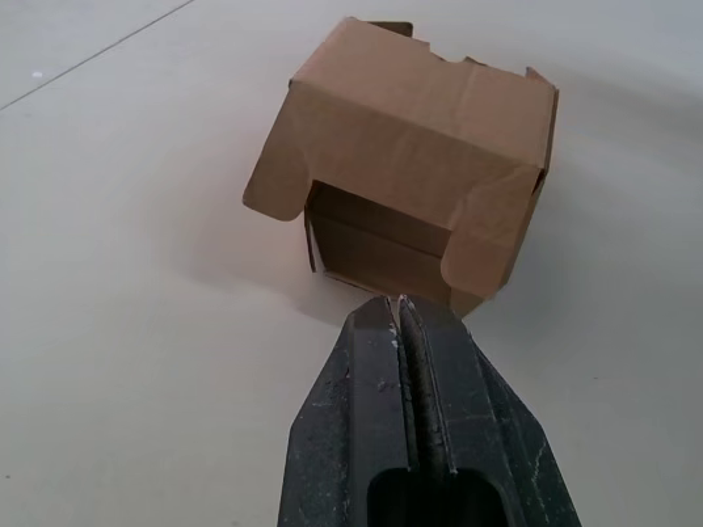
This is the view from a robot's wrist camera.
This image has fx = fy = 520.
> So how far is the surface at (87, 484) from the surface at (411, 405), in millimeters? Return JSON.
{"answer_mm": 141}
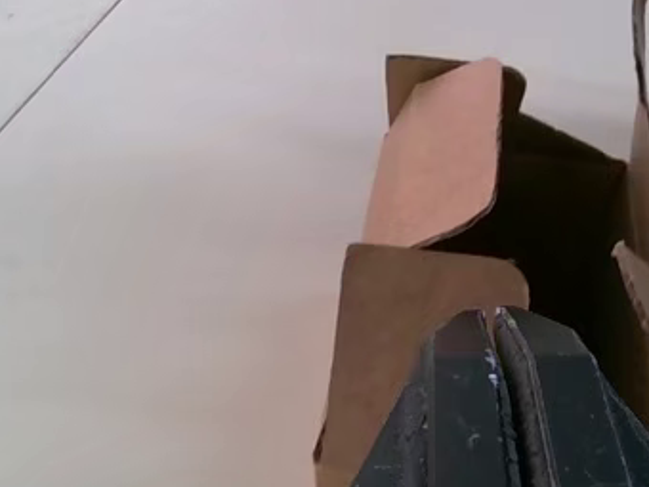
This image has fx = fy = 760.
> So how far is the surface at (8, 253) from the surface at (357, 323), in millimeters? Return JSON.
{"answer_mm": 174}
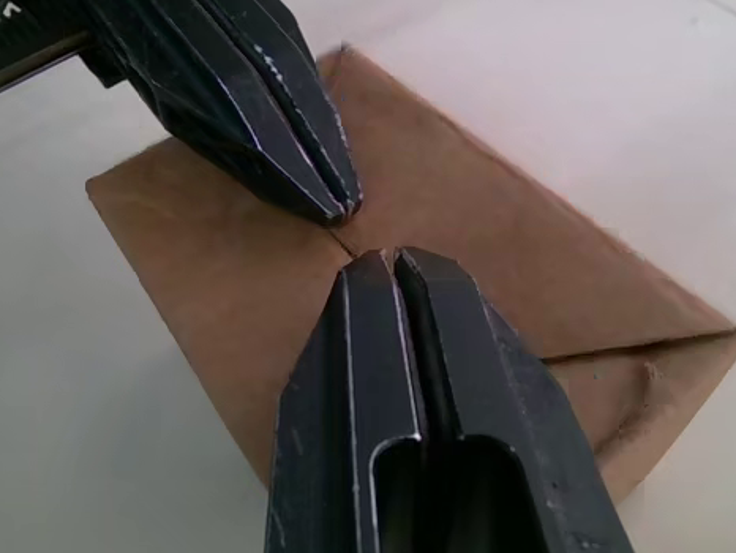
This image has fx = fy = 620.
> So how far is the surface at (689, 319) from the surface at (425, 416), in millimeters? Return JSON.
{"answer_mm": 55}
